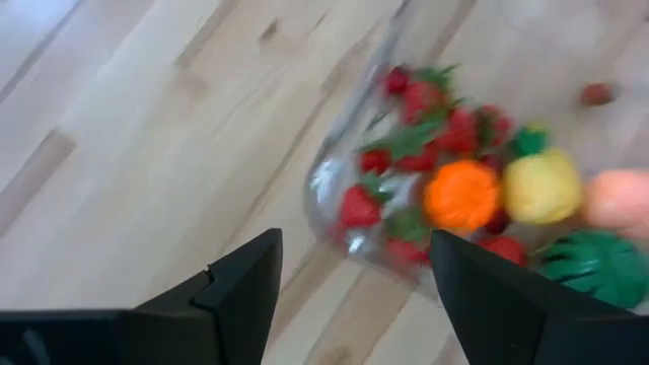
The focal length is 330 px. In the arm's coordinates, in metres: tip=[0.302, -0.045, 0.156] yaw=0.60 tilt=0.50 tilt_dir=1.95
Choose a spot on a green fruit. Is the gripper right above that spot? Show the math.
Green fruit: at (593, 262)
Spot straight below the gripper: (317, 236)
Error right in the image: about 0.176 m
Error up in the image: about -0.017 m
Image right, in the arm's axes = (cos(yaw), sin(yaw)) = (cos(0.60), sin(0.60)) = (0.825, 0.565)
Image up, in the arm's axes = (-sin(yaw), cos(yaw)) = (-0.565, 0.825)
Move = error right * image right + error up * image up = 0.176 * (0.825, 0.565) + (-0.017) * (-0.565, 0.825) = (0.155, 0.085) m
New position = tip + move = (0.302, -0.045) + (0.155, 0.085) = (0.457, 0.040) m
Distance to move = sqrt(0.155^2 + 0.085^2) = 0.177 m
Lined up (within 0.02 m)? 0.177 >= 0.02, so no
